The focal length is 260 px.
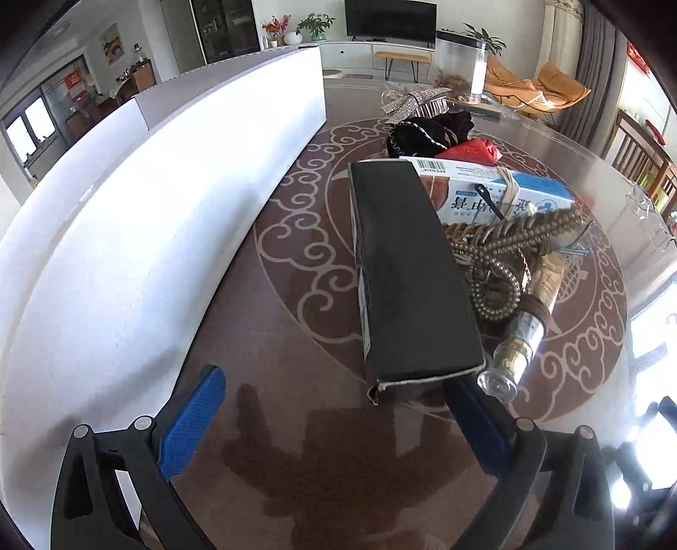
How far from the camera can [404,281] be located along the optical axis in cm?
8.3

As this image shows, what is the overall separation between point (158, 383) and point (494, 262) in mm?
186

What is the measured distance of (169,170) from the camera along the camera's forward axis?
0.09 meters

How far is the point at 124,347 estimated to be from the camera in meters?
0.09

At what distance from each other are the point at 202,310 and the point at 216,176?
0.259 ft

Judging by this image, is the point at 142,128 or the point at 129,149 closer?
the point at 129,149

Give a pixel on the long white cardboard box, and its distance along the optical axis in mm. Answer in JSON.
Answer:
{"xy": [177, 178], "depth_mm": 98}

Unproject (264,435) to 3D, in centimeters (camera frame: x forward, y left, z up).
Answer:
(11.2, 3.3, -7.0)

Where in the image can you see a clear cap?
(499,384)

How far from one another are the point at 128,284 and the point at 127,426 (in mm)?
70

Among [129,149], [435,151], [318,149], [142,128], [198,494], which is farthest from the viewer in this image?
[142,128]

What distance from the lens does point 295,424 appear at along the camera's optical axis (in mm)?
115

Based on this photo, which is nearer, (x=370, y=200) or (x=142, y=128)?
(x=370, y=200)

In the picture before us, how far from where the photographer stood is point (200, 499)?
0.305ft

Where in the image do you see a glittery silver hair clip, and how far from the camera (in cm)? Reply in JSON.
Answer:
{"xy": [417, 101], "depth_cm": 19.5}

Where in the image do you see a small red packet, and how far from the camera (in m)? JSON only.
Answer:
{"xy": [470, 150], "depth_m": 0.158}

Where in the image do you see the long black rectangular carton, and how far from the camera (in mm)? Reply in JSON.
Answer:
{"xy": [408, 270], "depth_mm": 84}

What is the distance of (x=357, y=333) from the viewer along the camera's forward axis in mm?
136

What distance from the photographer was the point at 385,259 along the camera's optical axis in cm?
8.7

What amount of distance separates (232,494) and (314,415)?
6.4cm

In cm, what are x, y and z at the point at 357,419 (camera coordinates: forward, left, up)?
(11.4, -1.2, -6.0)

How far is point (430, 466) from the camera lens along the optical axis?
99mm
